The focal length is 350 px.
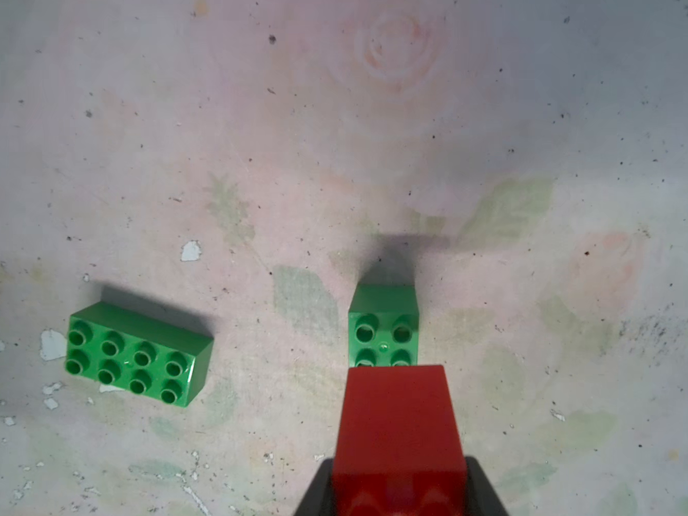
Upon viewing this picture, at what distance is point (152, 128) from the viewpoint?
18.9cm

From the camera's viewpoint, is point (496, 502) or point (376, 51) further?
point (376, 51)

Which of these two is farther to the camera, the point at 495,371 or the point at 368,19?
the point at 495,371

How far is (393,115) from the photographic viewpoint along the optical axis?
0.17 metres

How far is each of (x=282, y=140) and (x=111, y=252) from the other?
11.1 cm

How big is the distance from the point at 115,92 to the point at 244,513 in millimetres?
242

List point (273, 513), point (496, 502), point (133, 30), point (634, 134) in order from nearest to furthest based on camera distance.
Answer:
point (496, 502), point (634, 134), point (133, 30), point (273, 513)

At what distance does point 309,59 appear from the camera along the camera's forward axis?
17.1 cm

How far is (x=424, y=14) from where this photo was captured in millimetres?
160

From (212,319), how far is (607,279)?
0.22 metres

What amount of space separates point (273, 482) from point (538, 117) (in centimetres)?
25.3

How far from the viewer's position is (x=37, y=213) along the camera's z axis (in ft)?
0.68

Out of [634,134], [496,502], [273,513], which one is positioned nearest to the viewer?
[496,502]

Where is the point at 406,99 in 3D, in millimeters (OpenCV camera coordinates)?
(32, -71, 168)

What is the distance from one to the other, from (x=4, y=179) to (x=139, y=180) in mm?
69

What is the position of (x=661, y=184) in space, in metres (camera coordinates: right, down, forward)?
(0.163, -0.035, 0.157)

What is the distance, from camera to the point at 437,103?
16.6cm

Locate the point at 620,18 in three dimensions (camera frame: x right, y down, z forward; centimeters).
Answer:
(12.8, -10.3, 14.7)

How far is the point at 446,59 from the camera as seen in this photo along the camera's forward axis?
16.2 cm

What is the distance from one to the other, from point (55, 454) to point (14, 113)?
18.9 centimetres

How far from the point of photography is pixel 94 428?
0.771 ft

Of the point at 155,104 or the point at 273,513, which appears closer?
the point at 155,104

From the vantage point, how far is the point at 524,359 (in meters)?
0.19
